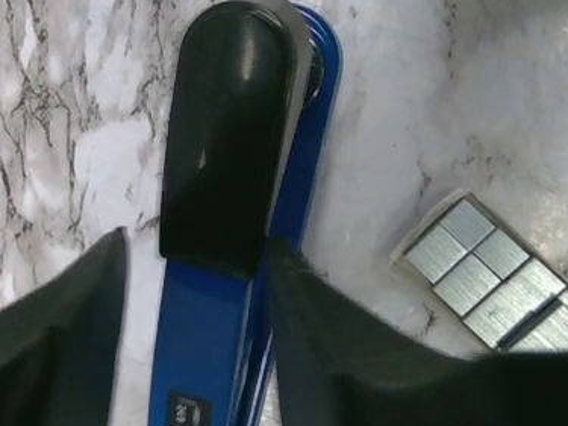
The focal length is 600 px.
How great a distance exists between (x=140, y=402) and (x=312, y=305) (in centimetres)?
13.8

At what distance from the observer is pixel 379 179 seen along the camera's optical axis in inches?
7.47

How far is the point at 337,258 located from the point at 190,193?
72 mm

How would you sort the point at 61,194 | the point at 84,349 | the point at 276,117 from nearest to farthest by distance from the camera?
the point at 84,349
the point at 276,117
the point at 61,194

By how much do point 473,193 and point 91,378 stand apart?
0.126 metres

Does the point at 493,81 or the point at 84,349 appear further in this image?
the point at 493,81

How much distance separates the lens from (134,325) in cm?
20.9

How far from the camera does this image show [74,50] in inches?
7.76

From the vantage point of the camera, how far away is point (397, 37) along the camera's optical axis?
18.2 cm

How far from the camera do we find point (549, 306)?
0.594 feet

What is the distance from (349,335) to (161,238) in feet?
0.232

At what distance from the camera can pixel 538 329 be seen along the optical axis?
0.179 m

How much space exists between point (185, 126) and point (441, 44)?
0.090 meters

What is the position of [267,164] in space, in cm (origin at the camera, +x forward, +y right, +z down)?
(13.3, -0.4, -1.1)

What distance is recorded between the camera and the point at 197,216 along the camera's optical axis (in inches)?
5.49

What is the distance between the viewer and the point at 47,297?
99 millimetres

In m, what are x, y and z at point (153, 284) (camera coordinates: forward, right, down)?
(0.206, -0.046, 0.025)

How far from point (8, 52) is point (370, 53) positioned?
12.7 centimetres

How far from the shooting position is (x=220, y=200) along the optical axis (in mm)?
137

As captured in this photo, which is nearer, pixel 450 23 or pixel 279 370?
pixel 279 370

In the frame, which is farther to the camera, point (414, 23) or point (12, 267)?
point (12, 267)

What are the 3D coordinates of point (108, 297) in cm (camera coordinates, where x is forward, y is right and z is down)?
(12.2, -3.7, 1.8)

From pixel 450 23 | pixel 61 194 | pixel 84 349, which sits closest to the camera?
pixel 84 349
